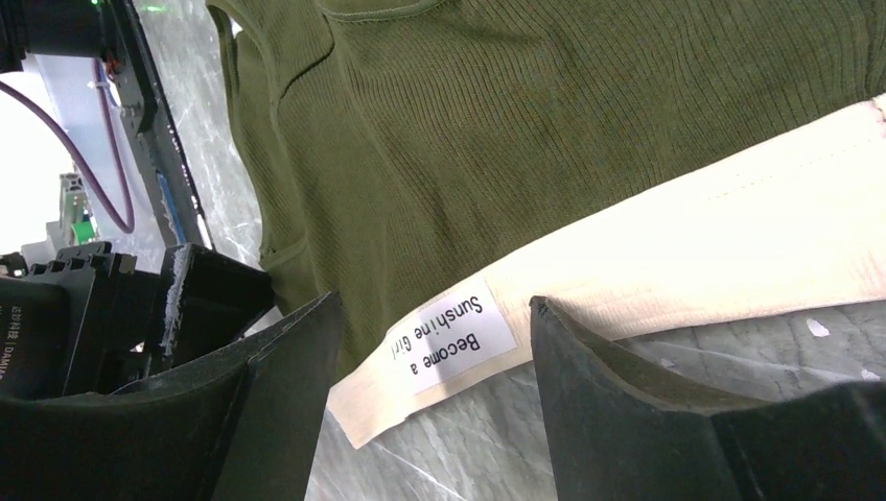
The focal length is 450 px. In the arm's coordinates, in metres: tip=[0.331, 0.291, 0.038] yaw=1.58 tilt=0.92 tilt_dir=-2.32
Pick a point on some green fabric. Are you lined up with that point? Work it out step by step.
Green fabric: at (450, 122)
Spot straight below the gripper: (485, 284)
Offset right in the image ≈ -0.010 m
Offset up in the image ≈ 0.058 m
Image right, in the arm's axes = (cos(yaw), sin(yaw)) = (cos(1.58), sin(1.58)) = (-0.009, 1.000)
Image up, in the arm's axes = (-sin(yaw), cos(yaw)) = (-1.000, -0.009)
Move = offset right · image right + offset up · image up = -0.010 · (-0.009, 1.000) + 0.058 · (-1.000, -0.009) = (-0.058, -0.011) m
New position = tip + move = (0.331, 0.291) + (-0.058, -0.011) = (0.273, 0.280) m
Length of the move = √((-0.058)² + (-0.011)²) = 0.059 m
Lined up (within 0.02 m)? 0.059 ≥ 0.02, so no
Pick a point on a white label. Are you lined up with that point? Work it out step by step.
White label: at (453, 334)
Spot straight below the gripper: (485, 284)
Offset right in the image ≈ -0.015 m
Offset up in the image ≈ -0.025 m
Image right, in the arm's axes = (cos(yaw), sin(yaw)) = (cos(1.58), sin(1.58)) = (-0.009, 1.000)
Image up, in the arm's axes = (-sin(yaw), cos(yaw)) = (-1.000, -0.009)
Move = offset right · image right + offset up · image up = -0.015 · (-0.009, 1.000) + (-0.025) · (-1.000, -0.009) = (0.025, -0.015) m
New position = tip + move = (0.331, 0.291) + (0.025, -0.015) = (0.356, 0.276) m
Length of the move = √(0.025² + (-0.015)²) = 0.029 m
Lined up (within 0.02 m)? 0.029 ≥ 0.02, so no
